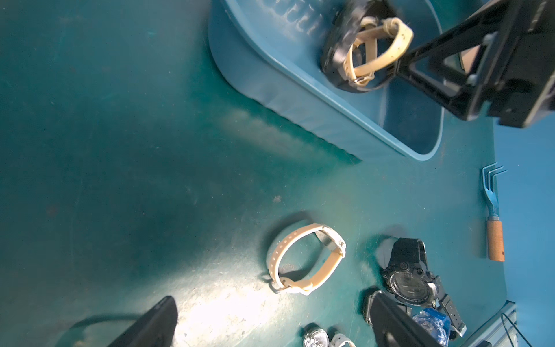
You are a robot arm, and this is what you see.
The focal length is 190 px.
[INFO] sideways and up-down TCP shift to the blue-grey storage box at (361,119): Right by 63 mm, then up by 64 mm
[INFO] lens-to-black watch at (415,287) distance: 220 mm
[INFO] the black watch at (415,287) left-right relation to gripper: Right
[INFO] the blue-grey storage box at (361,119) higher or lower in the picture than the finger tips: Higher
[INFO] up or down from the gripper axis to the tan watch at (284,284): Down
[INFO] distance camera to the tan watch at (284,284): 165 mm
